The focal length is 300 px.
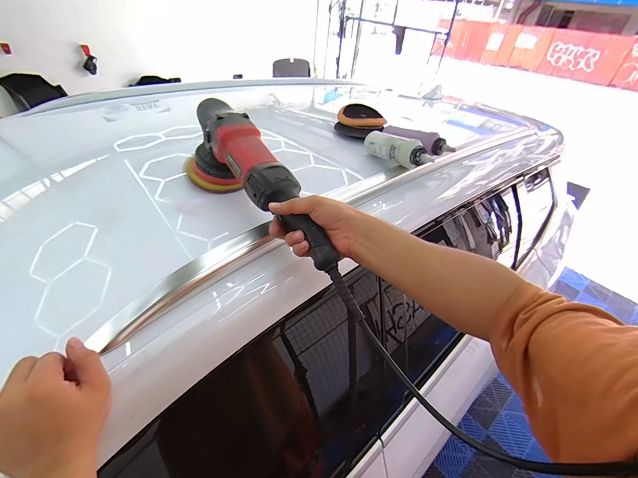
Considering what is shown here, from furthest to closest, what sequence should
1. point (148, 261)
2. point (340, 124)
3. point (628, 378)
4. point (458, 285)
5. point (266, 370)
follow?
point (148, 261)
point (340, 124)
point (266, 370)
point (458, 285)
point (628, 378)

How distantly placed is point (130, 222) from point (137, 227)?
0.212 ft

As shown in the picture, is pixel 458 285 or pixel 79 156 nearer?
pixel 458 285

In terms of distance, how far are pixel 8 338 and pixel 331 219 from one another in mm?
1506

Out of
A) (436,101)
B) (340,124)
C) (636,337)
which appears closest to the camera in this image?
(636,337)

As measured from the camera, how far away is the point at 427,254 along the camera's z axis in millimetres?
377

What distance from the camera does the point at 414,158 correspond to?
0.64 m

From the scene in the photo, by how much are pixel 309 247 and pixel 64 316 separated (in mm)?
952

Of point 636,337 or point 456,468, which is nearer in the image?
point 636,337

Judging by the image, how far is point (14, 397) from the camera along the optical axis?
25.5cm

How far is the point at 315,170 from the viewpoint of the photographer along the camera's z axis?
248.8cm

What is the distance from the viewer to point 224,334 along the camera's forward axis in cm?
51.0

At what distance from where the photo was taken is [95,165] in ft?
6.40

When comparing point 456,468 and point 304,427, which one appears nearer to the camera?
point 304,427

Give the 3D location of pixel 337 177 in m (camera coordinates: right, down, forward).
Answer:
(0.152, -0.507, 2.421)

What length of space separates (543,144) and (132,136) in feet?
10.53

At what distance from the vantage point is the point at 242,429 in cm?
68.8

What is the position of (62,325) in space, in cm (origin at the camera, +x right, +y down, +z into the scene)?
(-77.8, 26.4, 89.8)

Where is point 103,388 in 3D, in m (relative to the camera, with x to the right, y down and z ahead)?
(-0.225, 0.156, 0.309)

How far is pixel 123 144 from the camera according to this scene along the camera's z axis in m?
2.30

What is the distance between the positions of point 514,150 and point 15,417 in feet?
8.09

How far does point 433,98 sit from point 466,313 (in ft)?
4.51

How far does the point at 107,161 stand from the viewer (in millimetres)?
1951
